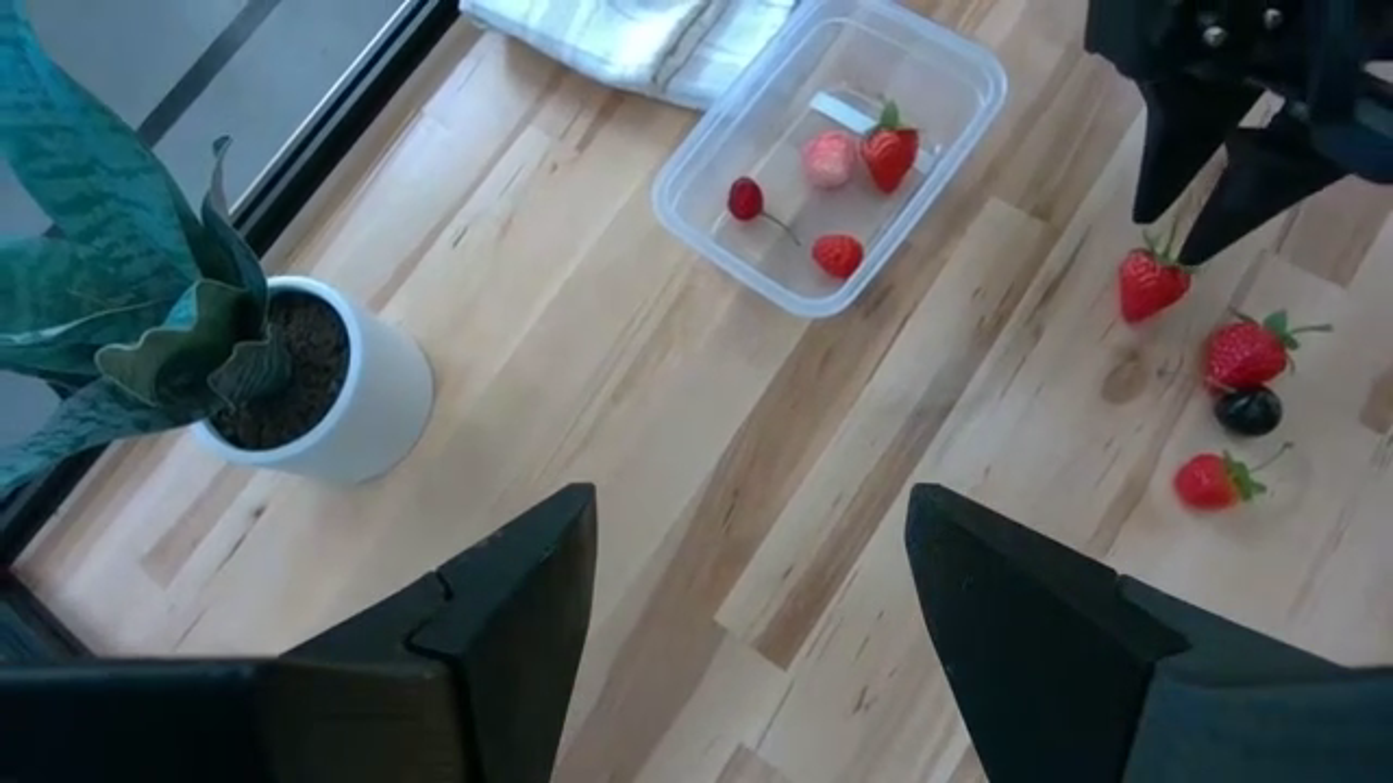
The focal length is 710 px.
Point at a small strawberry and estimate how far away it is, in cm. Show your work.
Pixel: (893, 140)
Edges: (869, 135), (914, 162)
Span in pixels = sqrt((914 - 869)^2 + (162 - 135)^2) = 52 px
Physical span ≈ 3.0 cm
Distance from the camera = focal length * physical span / span in pixels = 710 * 3.0 / 52 = 41.0 cm
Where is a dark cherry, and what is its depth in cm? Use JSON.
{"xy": [1246, 409], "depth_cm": 33.6}
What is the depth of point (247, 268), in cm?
28.7
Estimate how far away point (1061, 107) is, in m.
0.407
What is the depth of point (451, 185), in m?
0.445
